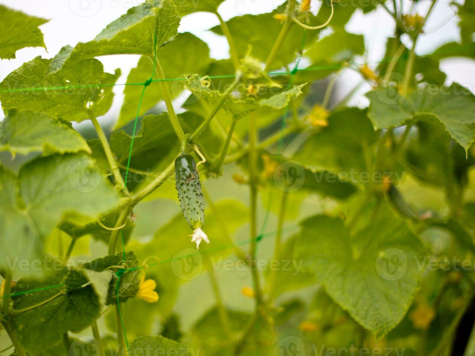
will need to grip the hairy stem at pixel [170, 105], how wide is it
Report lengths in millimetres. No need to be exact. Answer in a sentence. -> That'd be about 4 mm.
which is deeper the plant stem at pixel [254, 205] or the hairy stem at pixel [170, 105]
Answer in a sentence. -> I'd go with the plant stem.
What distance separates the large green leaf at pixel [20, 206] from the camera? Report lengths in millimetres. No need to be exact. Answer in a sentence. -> It's roughly 416 mm from the lens.
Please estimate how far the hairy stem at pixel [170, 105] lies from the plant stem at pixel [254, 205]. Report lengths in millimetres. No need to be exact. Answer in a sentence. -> It comes to 225 mm.
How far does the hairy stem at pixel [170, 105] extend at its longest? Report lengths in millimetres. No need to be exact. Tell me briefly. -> 81 mm end to end.
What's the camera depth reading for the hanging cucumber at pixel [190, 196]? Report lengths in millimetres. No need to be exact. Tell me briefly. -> 475 mm from the camera.
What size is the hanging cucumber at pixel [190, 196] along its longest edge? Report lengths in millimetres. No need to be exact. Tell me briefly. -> 75 mm, roughly.
